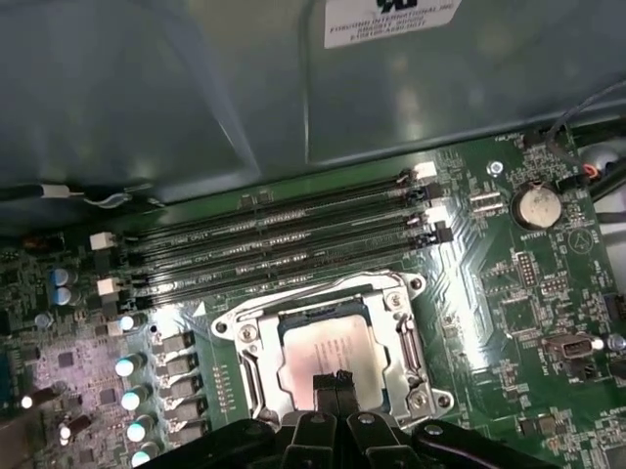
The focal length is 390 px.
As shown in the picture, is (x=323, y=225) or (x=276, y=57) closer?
(x=276, y=57)

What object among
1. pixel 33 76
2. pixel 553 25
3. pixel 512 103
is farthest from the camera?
pixel 512 103

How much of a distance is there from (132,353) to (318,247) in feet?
0.330

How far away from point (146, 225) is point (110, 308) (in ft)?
0.138

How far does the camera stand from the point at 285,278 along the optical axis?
18.4 cm

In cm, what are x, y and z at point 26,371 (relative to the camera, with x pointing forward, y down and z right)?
(18.0, 6.3, -13.3)

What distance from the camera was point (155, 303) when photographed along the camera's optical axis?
0.182 metres

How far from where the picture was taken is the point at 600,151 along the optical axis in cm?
20.8

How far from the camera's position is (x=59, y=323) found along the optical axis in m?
0.182

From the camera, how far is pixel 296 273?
0.184m

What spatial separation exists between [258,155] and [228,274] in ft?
0.197

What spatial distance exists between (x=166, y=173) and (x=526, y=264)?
0.170 metres

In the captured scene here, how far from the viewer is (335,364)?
0.571 feet

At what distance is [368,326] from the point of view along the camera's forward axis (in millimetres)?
177

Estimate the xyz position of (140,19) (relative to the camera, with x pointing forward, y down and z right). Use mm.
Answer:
(69, -40, -31)

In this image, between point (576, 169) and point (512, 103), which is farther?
point (576, 169)

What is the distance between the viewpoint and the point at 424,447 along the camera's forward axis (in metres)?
0.100

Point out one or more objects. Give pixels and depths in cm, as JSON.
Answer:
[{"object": "green motherboard", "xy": [528, 293], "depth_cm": 18.6}, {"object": "cpu", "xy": [321, 350], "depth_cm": 17.4}]
